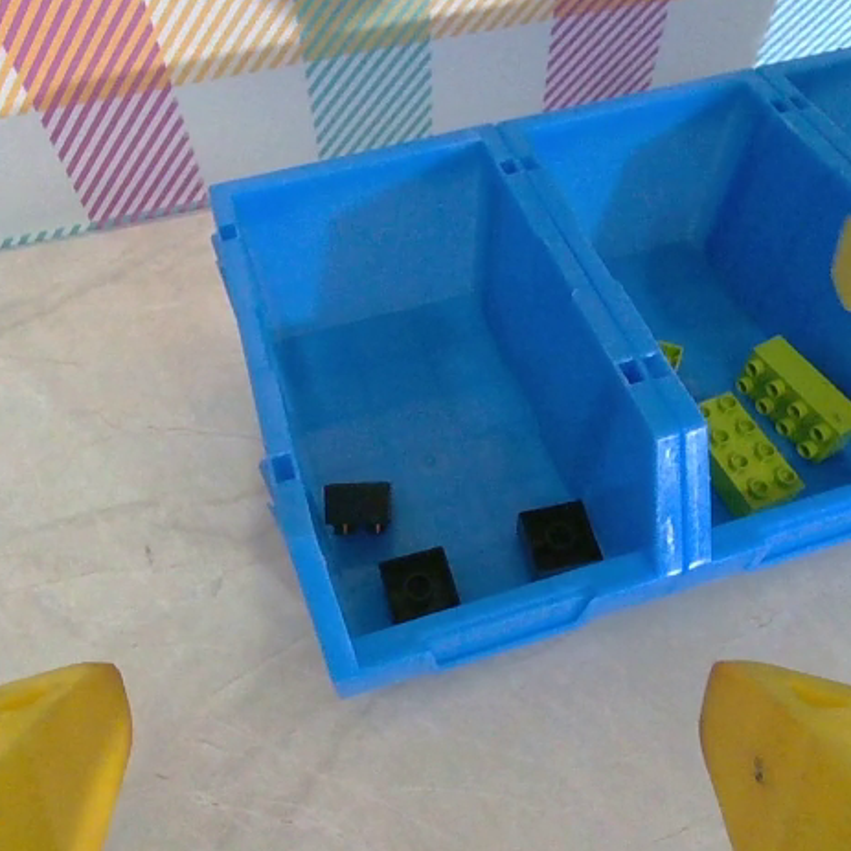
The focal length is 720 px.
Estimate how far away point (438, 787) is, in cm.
30.8
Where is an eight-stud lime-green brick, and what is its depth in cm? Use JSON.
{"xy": [811, 414], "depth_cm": 36.8}
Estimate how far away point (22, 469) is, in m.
0.403
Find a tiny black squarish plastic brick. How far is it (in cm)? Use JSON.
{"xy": [419, 583], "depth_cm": 33.4}
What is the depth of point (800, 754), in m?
0.071
